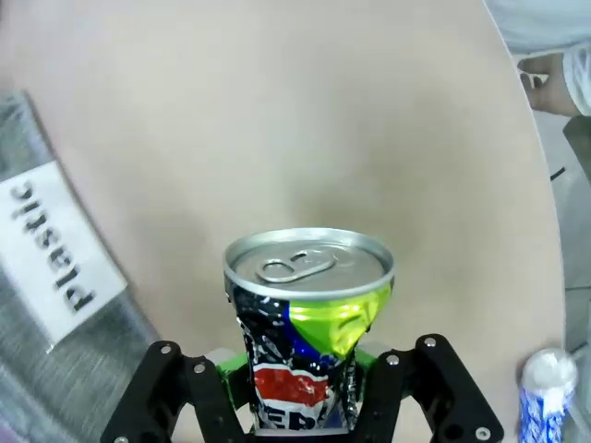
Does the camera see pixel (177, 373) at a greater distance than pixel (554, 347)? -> no
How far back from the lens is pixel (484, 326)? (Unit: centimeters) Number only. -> 21.2
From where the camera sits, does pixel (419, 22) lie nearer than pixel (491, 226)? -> yes
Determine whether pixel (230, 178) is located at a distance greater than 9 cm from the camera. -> yes
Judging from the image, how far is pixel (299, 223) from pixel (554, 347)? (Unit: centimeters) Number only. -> 24.5
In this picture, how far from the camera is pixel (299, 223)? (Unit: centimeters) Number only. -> 20.1
